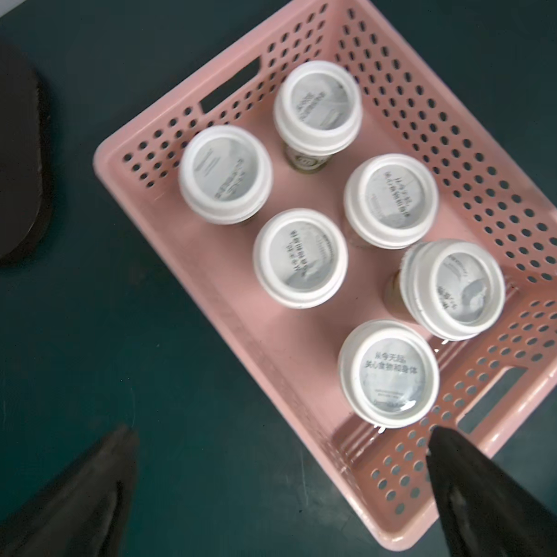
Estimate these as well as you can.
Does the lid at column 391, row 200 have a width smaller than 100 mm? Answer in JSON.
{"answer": true}
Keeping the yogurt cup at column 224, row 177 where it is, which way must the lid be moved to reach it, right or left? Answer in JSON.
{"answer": "left"}
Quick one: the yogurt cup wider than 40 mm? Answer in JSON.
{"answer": true}
